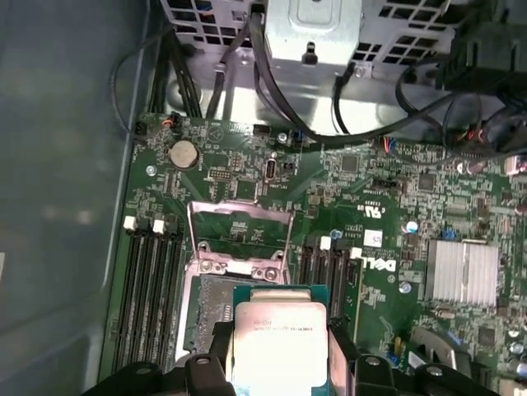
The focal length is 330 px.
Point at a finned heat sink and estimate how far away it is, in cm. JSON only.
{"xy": [461, 273], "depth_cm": 22.5}
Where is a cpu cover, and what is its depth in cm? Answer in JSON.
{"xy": [240, 266], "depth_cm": 22.9}
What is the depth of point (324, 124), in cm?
26.0
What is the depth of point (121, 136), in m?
0.23
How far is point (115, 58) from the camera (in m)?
0.21
